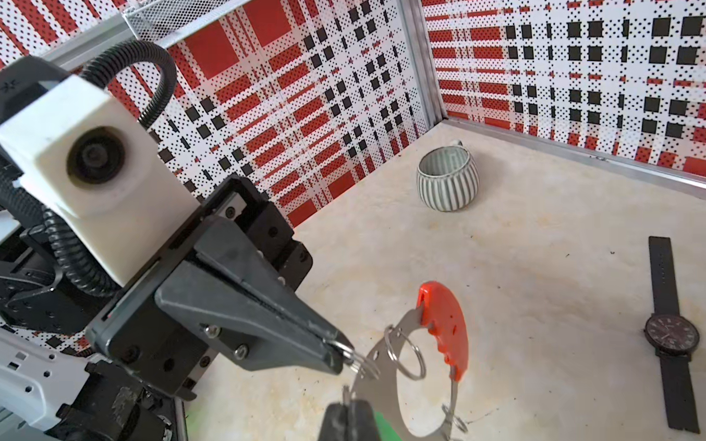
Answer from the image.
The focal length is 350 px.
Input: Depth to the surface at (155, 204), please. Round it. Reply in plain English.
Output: 15 cm from the camera.
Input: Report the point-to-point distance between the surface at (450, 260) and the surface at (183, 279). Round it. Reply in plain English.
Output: It's about 44 cm.
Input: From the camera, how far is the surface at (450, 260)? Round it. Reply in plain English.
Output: 53 cm.
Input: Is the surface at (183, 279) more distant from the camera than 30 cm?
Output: No.
